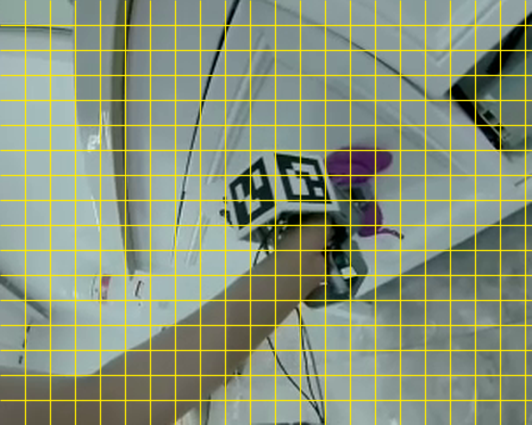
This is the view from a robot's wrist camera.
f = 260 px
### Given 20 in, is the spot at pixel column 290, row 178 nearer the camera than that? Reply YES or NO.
YES

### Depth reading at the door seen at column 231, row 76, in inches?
11.1

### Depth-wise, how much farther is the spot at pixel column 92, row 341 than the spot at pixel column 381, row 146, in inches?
117.6

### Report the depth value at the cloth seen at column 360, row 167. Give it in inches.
13.4

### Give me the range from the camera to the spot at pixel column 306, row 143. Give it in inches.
13.6

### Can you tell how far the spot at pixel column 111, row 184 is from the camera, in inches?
14.9

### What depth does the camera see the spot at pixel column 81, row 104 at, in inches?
11.0

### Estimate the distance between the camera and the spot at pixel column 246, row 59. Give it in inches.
10.5

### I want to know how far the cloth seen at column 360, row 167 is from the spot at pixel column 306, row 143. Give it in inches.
3.0

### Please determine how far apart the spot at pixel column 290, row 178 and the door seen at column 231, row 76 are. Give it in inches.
5.3

